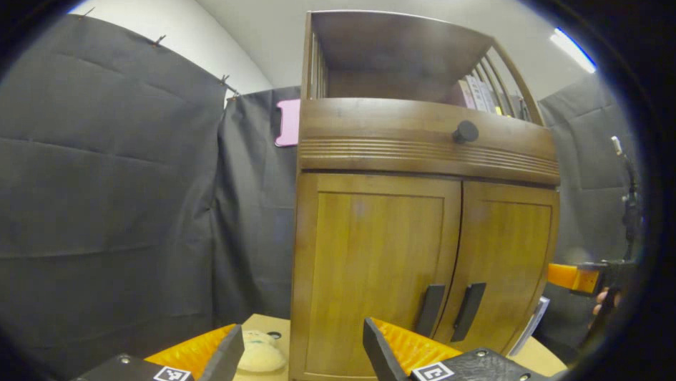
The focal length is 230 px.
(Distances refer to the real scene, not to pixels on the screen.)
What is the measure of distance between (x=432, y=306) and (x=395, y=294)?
77 mm

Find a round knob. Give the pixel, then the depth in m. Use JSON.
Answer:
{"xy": [465, 132], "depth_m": 0.338}

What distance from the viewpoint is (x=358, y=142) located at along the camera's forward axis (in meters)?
0.390

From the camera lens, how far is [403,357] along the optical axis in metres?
0.082

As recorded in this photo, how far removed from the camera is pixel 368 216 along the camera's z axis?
0.373 m

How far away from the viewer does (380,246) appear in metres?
0.367

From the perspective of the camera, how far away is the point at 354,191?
37.9 centimetres

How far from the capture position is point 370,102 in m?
0.401

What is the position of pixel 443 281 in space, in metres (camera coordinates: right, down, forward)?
(0.197, 0.175, 0.349)

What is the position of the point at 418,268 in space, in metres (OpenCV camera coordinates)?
(0.145, 0.148, 0.359)

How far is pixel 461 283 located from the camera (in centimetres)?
34.3

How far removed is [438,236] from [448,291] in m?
0.119

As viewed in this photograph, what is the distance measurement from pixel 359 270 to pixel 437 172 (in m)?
0.229

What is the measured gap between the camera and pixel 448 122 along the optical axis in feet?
1.241

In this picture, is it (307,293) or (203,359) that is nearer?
(203,359)

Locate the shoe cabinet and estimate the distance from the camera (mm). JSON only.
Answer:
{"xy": [421, 233], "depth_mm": 364}

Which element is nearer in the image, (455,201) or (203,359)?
(203,359)

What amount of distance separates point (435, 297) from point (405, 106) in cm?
38.9

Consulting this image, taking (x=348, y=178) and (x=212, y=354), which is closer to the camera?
(x=212, y=354)
